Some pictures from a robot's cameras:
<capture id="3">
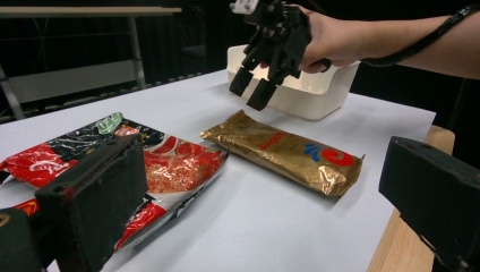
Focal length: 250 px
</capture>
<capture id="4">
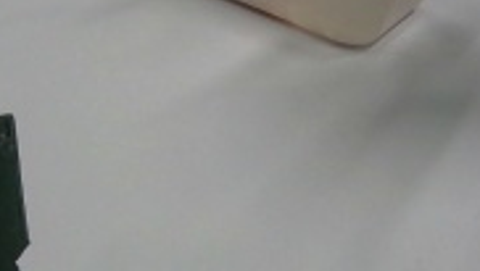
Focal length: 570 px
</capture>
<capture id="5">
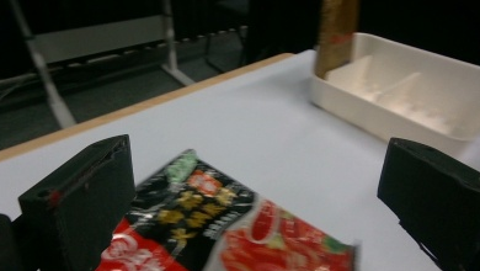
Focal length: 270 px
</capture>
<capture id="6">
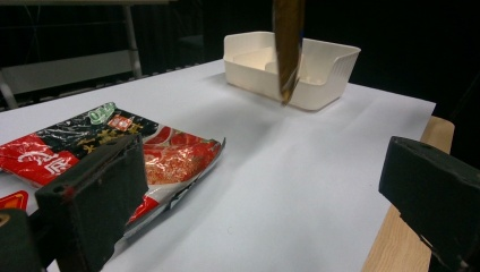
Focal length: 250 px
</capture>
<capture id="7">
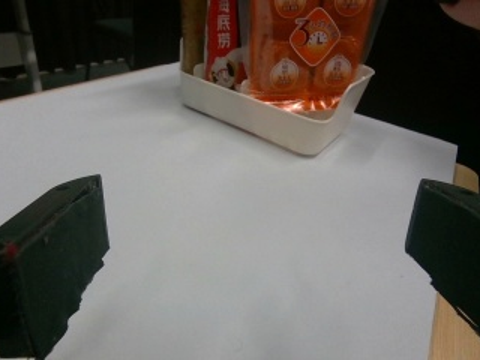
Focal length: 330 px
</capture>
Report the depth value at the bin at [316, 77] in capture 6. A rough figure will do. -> 51 centimetres.
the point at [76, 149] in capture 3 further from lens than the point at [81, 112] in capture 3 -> Nope.
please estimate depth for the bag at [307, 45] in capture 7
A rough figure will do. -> 37 centimetres.
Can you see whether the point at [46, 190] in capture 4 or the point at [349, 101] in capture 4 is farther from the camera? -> The point at [349, 101] in capture 4.
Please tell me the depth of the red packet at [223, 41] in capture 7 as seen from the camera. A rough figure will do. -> 41 centimetres.
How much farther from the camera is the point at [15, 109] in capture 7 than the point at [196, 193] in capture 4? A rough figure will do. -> 13 centimetres.
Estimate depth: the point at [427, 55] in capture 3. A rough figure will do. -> 31 centimetres.
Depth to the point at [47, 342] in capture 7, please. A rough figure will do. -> 6 centimetres.
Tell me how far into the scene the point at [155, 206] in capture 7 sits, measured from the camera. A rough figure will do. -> 28 centimetres.
